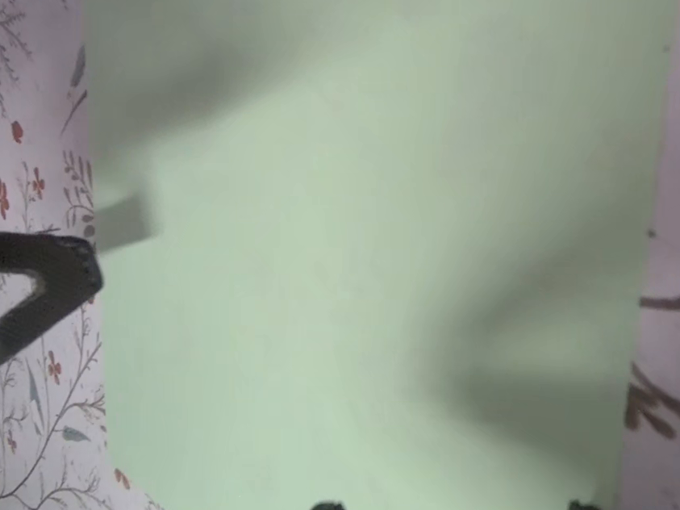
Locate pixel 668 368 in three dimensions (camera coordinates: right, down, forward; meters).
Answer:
(0.053, 0.017, 0.079)

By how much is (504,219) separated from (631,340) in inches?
1.18

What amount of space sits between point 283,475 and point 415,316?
0.229ft

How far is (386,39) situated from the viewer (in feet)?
0.365

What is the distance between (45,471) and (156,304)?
15.3 cm

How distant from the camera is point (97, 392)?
245mm

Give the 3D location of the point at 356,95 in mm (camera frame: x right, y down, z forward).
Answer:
(5, -33, 120)

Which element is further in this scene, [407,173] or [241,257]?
[241,257]

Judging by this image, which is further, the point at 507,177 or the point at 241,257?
the point at 241,257

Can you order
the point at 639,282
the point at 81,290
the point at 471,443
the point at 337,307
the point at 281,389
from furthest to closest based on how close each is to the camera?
the point at 81,290, the point at 281,389, the point at 337,307, the point at 471,443, the point at 639,282

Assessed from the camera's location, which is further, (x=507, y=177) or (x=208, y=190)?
(x=208, y=190)

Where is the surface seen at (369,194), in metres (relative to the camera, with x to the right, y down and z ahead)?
(0.007, -0.013, 0.122)

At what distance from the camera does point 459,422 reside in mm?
112

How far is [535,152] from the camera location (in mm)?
91

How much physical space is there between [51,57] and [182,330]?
4.59 inches

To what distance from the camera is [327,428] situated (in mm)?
144

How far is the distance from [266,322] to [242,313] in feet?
0.035

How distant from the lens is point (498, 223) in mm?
98

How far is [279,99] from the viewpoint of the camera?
0.455ft

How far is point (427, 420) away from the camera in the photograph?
0.390 ft

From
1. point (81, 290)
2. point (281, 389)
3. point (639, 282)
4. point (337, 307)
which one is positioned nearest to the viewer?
point (639, 282)

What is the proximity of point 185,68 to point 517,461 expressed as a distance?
134mm

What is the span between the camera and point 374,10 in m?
0.113
